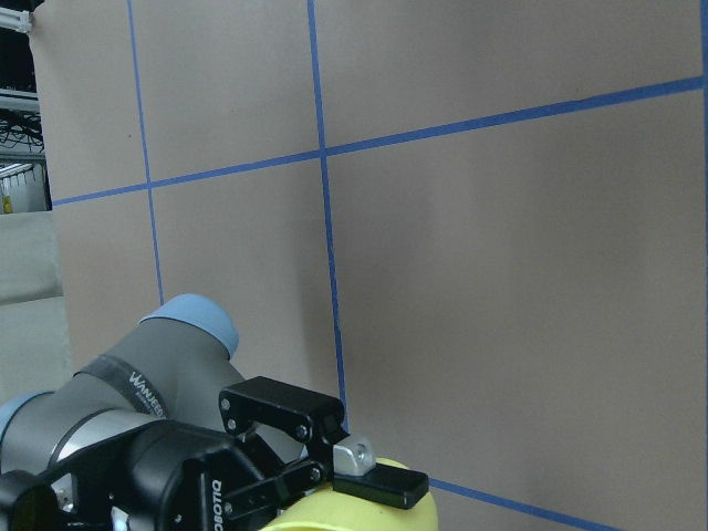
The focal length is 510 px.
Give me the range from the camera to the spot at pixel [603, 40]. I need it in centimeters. 43.5 cm
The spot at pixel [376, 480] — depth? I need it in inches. 8.9 in
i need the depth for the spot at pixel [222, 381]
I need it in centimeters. 40.7 cm
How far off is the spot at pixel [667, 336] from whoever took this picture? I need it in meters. 0.433 m
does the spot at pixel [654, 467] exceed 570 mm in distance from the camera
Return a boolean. false
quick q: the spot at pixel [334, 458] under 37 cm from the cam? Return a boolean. true
